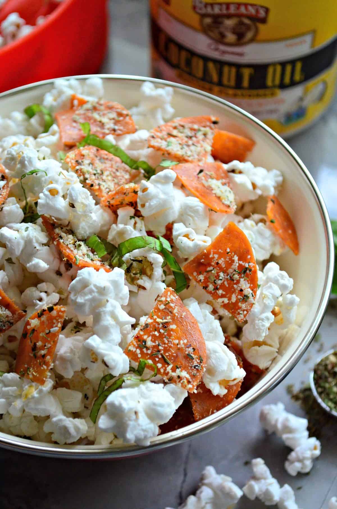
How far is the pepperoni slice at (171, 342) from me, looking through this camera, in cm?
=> 32.1
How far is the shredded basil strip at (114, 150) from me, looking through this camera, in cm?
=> 37.9
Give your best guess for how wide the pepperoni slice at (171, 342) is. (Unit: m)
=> 0.028
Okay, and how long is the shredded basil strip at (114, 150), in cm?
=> 3.9
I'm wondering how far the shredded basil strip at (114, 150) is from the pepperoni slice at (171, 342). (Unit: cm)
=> 10.0
